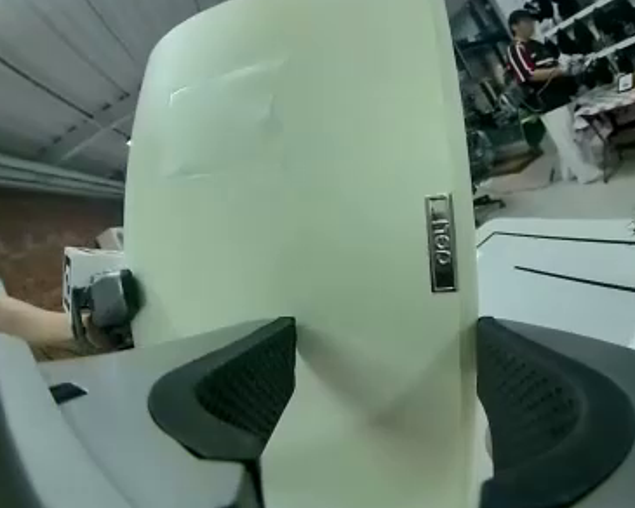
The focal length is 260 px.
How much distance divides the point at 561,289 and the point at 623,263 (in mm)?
74

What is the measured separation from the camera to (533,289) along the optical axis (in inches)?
9.47

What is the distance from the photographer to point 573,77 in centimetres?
135.0

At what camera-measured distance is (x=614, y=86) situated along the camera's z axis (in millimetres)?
989

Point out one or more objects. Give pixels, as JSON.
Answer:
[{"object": "small metal label holder", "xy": [441, 246]}]

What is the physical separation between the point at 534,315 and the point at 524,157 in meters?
3.945

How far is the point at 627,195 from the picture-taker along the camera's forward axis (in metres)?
1.015

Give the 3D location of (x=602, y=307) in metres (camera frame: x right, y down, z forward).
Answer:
(0.248, 0.067, 0.156)

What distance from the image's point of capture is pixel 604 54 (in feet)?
3.091

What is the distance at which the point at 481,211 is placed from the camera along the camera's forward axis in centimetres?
243.5

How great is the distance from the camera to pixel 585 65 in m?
1.160

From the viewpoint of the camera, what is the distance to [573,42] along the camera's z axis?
113.6cm

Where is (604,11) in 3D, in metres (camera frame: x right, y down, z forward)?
(2.253, -1.893, 0.701)
